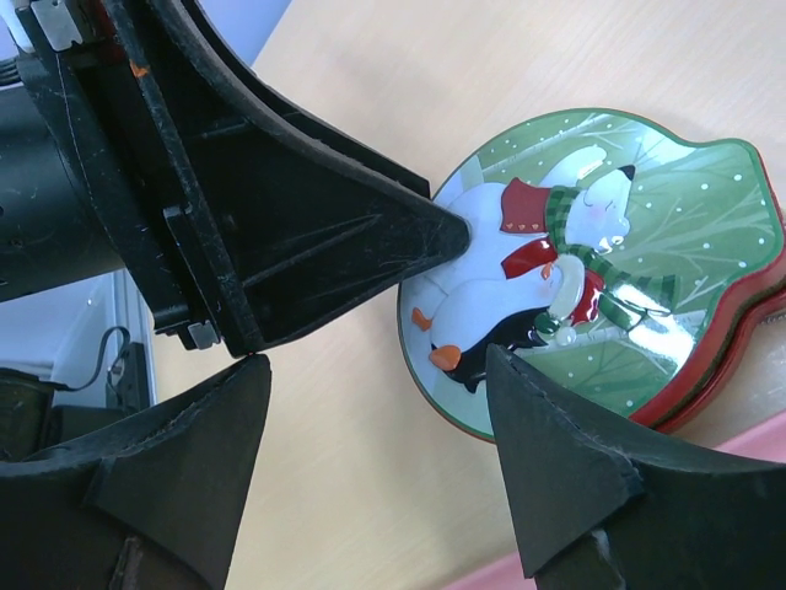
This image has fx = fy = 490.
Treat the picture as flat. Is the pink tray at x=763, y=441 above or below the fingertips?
below

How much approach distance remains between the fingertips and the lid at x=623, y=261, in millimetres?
about 16mm

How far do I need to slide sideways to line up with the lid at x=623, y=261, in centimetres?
right by 7.1cm

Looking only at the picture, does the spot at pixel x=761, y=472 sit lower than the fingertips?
yes

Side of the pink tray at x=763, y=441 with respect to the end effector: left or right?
right

